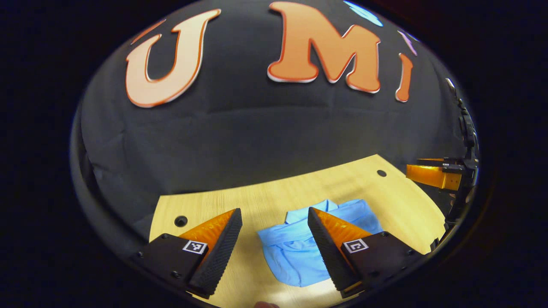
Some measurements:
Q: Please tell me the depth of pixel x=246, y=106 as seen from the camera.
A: 30 centimetres.
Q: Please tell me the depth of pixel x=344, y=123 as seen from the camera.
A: 39 centimetres.
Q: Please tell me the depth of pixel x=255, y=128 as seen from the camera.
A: 34 centimetres.
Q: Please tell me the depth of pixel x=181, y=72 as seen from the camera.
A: 20 centimetres.
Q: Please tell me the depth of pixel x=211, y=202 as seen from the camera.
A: 44 centimetres.
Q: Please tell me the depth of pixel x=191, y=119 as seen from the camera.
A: 28 centimetres.
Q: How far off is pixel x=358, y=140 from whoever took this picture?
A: 45 centimetres.
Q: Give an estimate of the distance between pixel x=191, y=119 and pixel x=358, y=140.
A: 56 centimetres.
